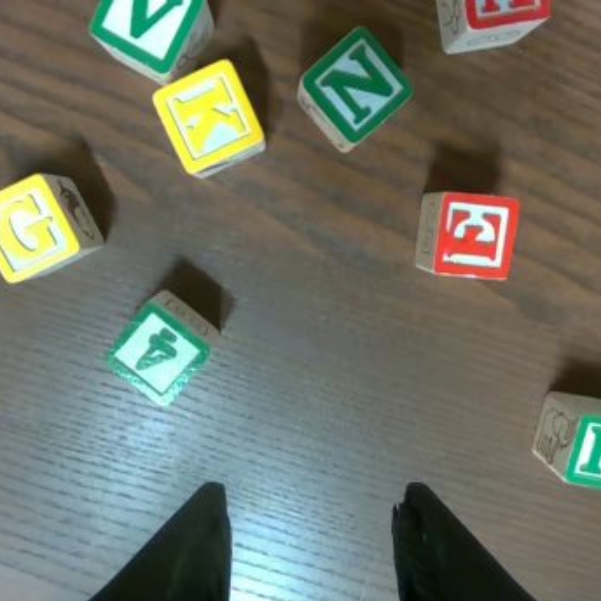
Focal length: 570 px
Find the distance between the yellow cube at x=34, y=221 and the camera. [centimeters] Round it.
The yellow cube at x=34, y=221 lies at roughly 20 cm from the camera.

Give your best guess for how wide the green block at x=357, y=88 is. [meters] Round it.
From the image, the width of the green block at x=357, y=88 is estimated at 0.03 m.

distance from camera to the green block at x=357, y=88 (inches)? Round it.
Looking through the camera, the green block at x=357, y=88 is about 8 in away.

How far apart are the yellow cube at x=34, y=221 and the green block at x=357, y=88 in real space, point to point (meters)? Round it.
The direct distance between the yellow cube at x=34, y=221 and the green block at x=357, y=88 works out to 0.12 m.

